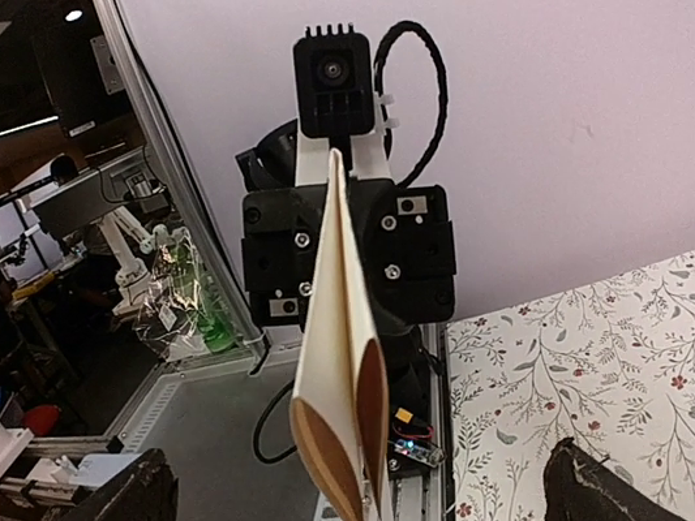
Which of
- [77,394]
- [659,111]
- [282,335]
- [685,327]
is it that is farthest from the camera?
[77,394]

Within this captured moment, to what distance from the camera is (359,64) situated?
0.624 ft

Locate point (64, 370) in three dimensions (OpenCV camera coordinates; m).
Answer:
(-2.122, 0.840, 2.815)

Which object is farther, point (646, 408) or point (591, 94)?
point (591, 94)

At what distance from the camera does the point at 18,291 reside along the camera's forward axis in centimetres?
267.0

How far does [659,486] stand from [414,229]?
31.3 centimetres

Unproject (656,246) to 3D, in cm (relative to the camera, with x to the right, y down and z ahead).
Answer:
(48.5, -1.8, 58.4)

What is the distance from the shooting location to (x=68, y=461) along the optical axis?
58.2 cm

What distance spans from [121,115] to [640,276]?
89.3cm

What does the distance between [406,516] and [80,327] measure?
3.657 metres

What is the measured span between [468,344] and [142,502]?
53.2cm

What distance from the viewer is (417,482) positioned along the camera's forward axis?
396 mm

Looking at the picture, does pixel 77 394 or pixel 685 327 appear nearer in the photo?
pixel 685 327

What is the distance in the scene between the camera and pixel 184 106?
0.603 m

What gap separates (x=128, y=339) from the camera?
3280 millimetres

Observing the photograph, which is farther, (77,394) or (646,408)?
(77,394)

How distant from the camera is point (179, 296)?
29.53 inches

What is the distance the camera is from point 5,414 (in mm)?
1371

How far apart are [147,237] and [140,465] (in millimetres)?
1170

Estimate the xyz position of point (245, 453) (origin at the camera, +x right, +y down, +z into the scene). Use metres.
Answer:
(-0.129, 0.246, 0.519)

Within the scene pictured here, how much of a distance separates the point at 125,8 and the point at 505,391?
2.442 feet

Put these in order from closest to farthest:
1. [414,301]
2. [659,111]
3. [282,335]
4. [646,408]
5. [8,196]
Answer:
[414,301] → [646,408] → [659,111] → [282,335] → [8,196]

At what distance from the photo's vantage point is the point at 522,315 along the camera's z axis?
1.887ft
